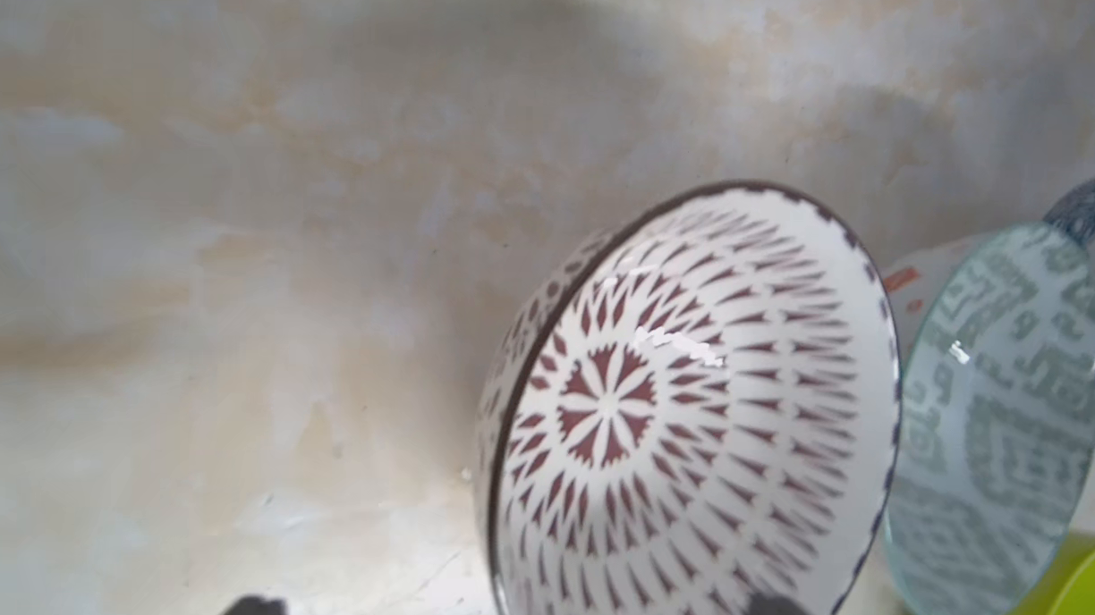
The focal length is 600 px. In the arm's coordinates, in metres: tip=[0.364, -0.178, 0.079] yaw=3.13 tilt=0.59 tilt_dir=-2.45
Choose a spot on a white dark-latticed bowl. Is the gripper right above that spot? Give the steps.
White dark-latticed bowl: at (692, 392)
Where the gripper would land: (373, 450)
Gap right in the image ≈ 0.082 m
Gap up in the image ≈ 0.010 m
Image right, in the arm's axes = (cos(yaw), sin(yaw)) = (cos(3.13), sin(3.13)) = (-1.000, 0.012)
Image up, in the arm's axes = (-sin(yaw), cos(yaw)) = (-0.012, -1.000)
Move = gap right · image right + gap up · image up = 0.082 · (-1.000, 0.012) + 0.010 · (-0.012, -1.000) = (-0.082, -0.009) m
Goal = tip + move = (0.364, -0.178) + (-0.082, -0.009) = (0.282, -0.187) m
Length of the move = √((-0.082)² + (-0.009)²) = 0.082 m
Lined up (within 0.02 m)? 0.082 ≥ 0.02, so no
